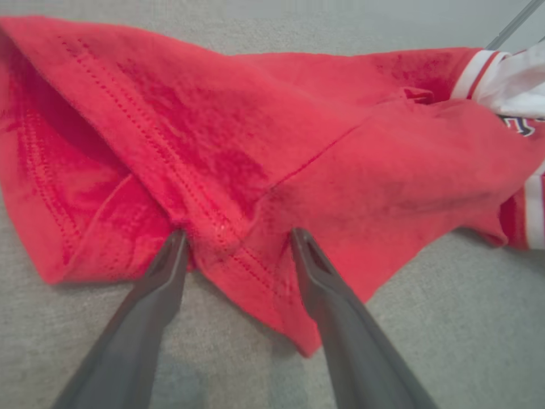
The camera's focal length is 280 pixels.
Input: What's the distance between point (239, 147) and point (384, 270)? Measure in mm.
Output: 94 mm
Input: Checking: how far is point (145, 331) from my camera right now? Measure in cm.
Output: 6.4 cm
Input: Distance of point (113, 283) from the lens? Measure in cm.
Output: 9.6 cm
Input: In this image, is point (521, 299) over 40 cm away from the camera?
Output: no
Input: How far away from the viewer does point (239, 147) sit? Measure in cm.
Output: 11.1 cm
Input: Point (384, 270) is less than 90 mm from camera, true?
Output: no
